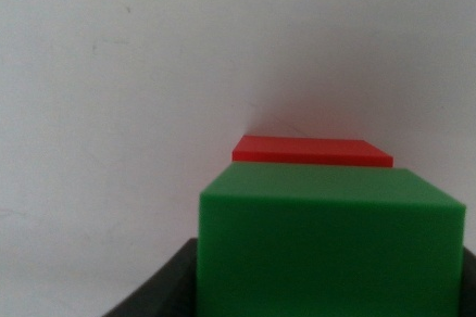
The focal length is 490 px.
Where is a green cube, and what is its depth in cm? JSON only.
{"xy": [332, 239], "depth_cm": 8.9}
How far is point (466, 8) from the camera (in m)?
0.187
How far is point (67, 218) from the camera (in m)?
0.189
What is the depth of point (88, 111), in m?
0.186
